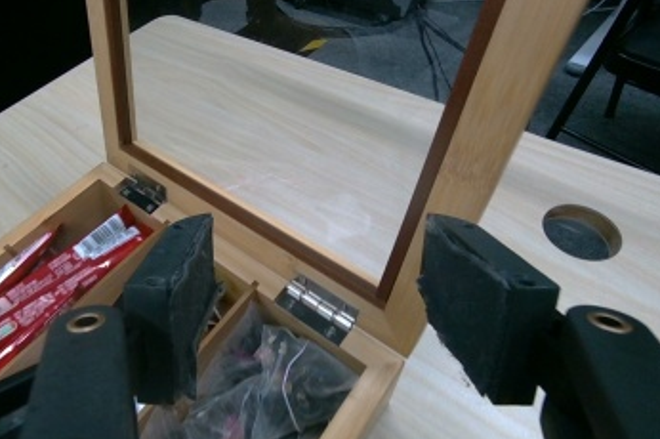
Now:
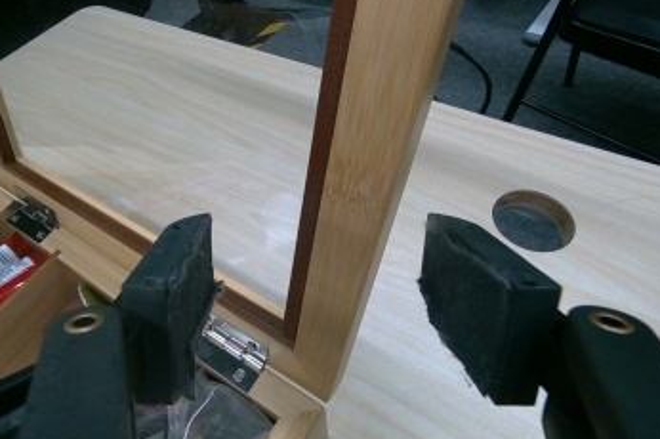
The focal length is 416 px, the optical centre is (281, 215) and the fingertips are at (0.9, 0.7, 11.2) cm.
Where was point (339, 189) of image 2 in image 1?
[454, 170]
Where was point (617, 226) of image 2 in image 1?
out of view
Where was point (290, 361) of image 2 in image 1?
[380, 320]
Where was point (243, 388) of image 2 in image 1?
[334, 342]
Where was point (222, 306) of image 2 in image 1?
[320, 272]
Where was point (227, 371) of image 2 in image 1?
[320, 328]
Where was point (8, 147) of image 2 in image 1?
[128, 131]
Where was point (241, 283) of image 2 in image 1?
[338, 254]
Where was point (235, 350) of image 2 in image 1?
[327, 311]
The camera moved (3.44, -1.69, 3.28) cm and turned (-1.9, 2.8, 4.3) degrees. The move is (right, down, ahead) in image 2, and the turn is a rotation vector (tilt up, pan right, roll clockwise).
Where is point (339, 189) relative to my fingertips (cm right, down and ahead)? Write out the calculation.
Same point in image 1: (454, 170)
Lens distortion: small
Without the rotation = (454, 170) rotated by (1.9, -2.8, -4.3) degrees = (427, 145)
Parallax in x = 427 - 339 = 88 px
Pixels from centre = 427 - 281 = 146 px
Depth = (focal length * move right - pixels from centre * move ahead) / parallax = (416 * 3.44 - 146 * 3.28) / 88 = (1431.04 - 478.88) / 88 = 952.16 / 88 = 10.8 cm
Right of the camera = (x - centre x) * depth / focal length = (339 - 281) * 10.8 / 416 = 1.5 cm
Down from the camera = (y - centre y) * depth / focal length = (189 - 215) * 10.8 / 416 = -0.7 cm
From the fingertips = (right, down, depth) - fingertips = (1.5, -0.7, 10.8) - (0.9, 0.7, 11.2) = (0.6, -1.4, -0.4) cm
Is that point where the fingertips would close? maybe
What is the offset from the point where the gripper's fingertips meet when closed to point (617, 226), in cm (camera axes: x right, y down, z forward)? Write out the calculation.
Same point in image 1: out of view, so can't triangulate
Depth by eye ≈ 26.6 cm
Right of the camera ≈ 21.7 cm
Down from the camera ≈ 0.7 cm
From the fingertips = (right, down, depth) - fingertips = (21.7, 0.7, 26.6) - (0.9, 0.7, 11.2) = (20.8, 0.0, 15.4) cm
Is that point where the fingertips would close? no
